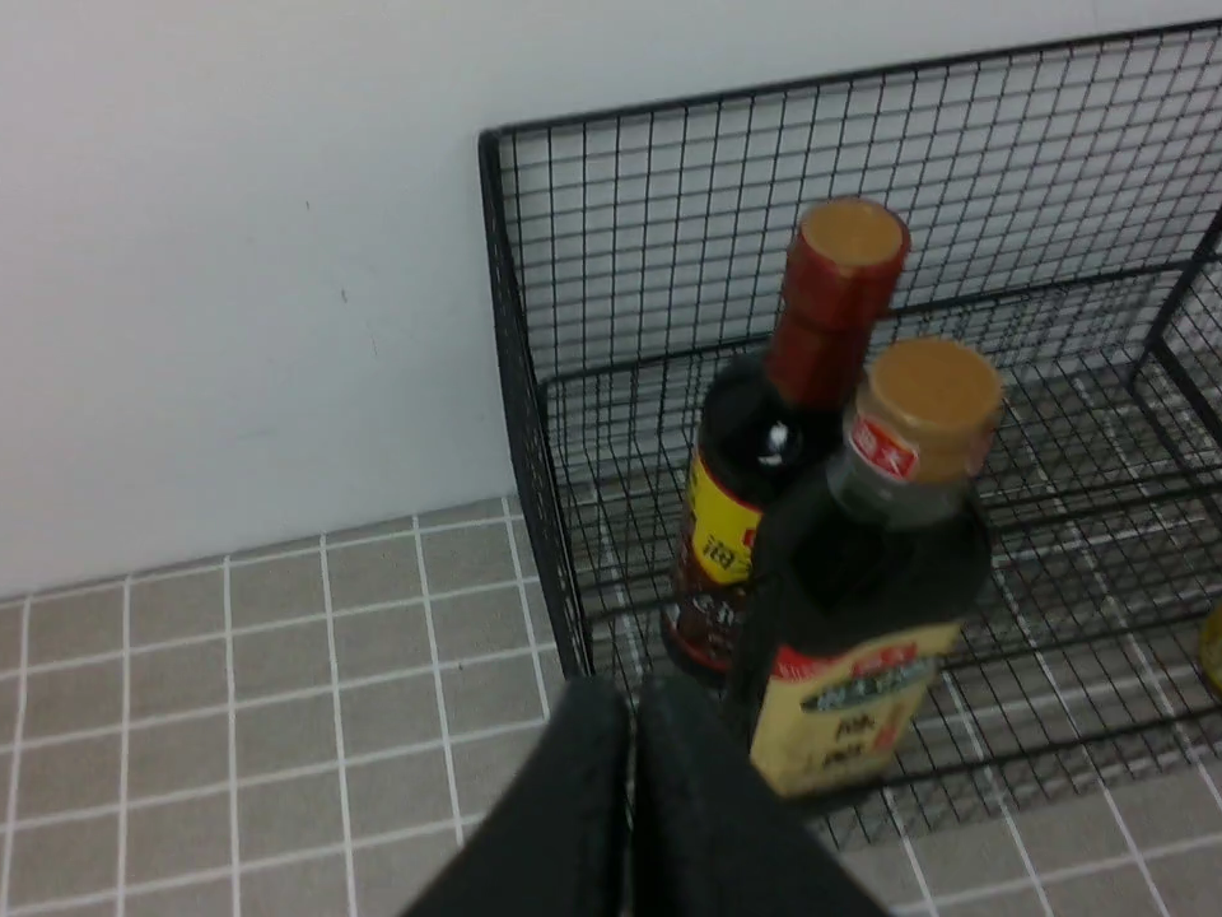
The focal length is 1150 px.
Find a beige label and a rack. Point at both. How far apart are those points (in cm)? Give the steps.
Beige label: at (843, 702), depth ~ 33.3 cm
Rack: at (1143, 182), depth ~ 54.7 cm
Difference across the image ~ 27.5 cm
Depth difference = 54.7 - 33.3 = 21.4 cm
Total distance = sqrt(difference across the image**2 + depth difference**2) = sqrt(27.5**2 + 21.4**2) = 34.8 cm
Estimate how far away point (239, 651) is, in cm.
55.8
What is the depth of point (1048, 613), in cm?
57.0
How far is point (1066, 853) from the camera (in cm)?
49.8
